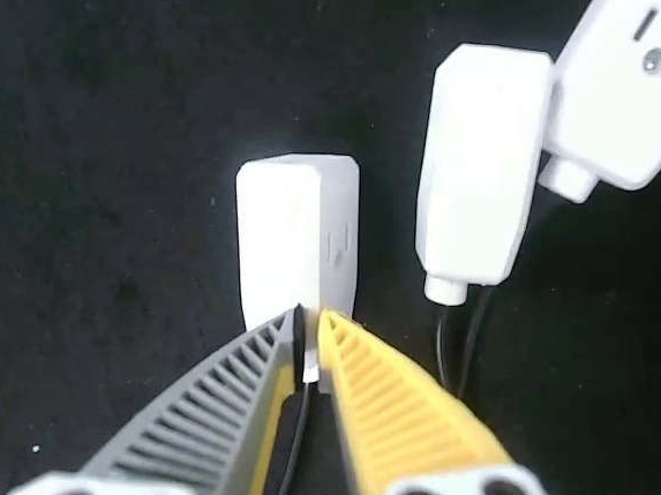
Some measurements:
Input: Along the viewing direction, how far away is the white block located at (297,233)? Reply in plain English.
Output: The white block located at (297,233) sits 110 mm from the camera.
Input: camera to the spot at (605,418) distance pls
Reply in plain English.
Output: The distance between the camera and the spot at (605,418) comes out to 142 mm.
Input: How far back from the lens is the spot at (270,283)? Reply in plain English.
Output: In camera coordinates, the spot at (270,283) has a depth of 116 mm.
Input: distance camera the spot at (238,66)
Reply in plain English.
Output: Relative to the camera, the spot at (238,66) sits at a depth of 133 mm.
Input: Would you say the spot at (508,231) or the spot at (143,106) is farther from the camera? Reply in plain English.
Output: Between the spot at (508,231) and the spot at (143,106), the one lying at greater depth is the spot at (143,106).
Input: How far does the spot at (561,247) lie from the point of view of this shot? Reply in plain English.
Output: Measured from the camera, the spot at (561,247) is 134 mm away.
Input: distance from the white block located at (297,233) to the spot at (238,66)? Reply in plain English.
Output: The spot at (238,66) lies at a distance from the white block located at (297,233) of about 51 mm.
